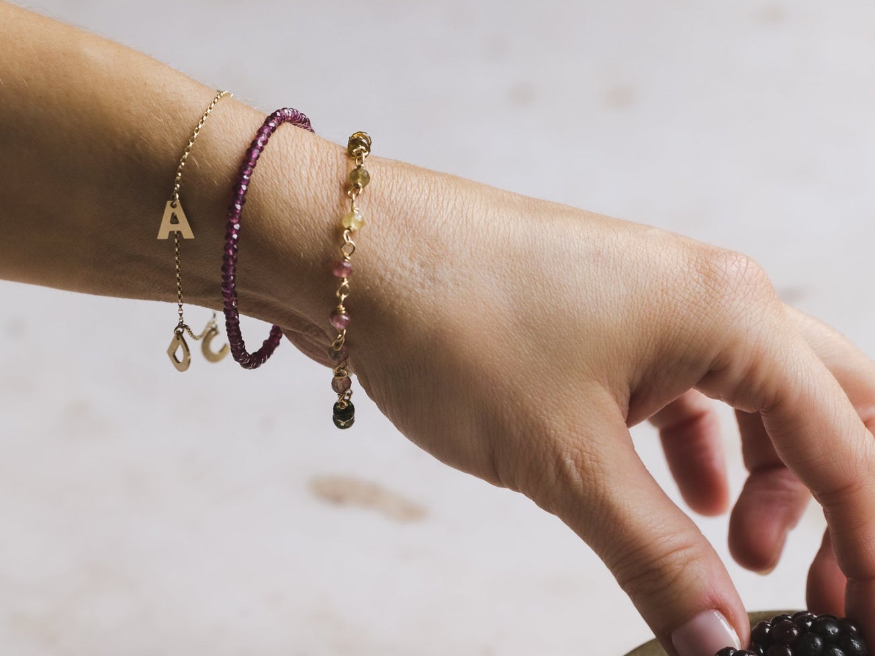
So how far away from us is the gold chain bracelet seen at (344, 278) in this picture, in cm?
43.3 cm
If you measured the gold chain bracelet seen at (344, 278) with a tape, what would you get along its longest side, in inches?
2.5 in
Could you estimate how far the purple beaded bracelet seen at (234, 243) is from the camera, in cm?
43.8 cm
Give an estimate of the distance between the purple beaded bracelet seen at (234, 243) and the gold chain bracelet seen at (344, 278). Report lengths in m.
0.025 m
